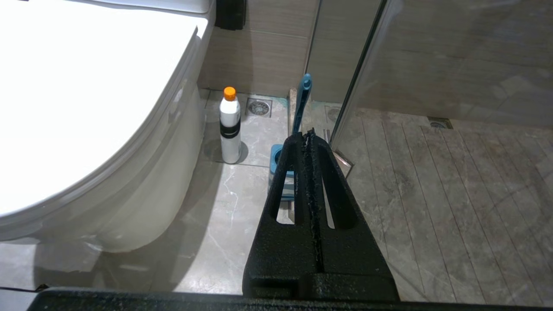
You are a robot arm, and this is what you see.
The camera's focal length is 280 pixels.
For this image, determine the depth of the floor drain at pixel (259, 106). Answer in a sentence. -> Relative to the camera, the floor drain at pixel (259, 106) sits at a depth of 98.7 cm.
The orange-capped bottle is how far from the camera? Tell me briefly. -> The orange-capped bottle is at a depth of 72.4 cm.
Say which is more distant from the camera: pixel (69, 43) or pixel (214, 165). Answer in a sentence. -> Looking at pixel (69, 43) and pixel (214, 165), the one further back is pixel (214, 165).
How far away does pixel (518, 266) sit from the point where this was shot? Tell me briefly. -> The picture puts pixel (518, 266) at a depth of 66.4 cm.
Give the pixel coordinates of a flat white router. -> This photo doesn't show any flat white router.
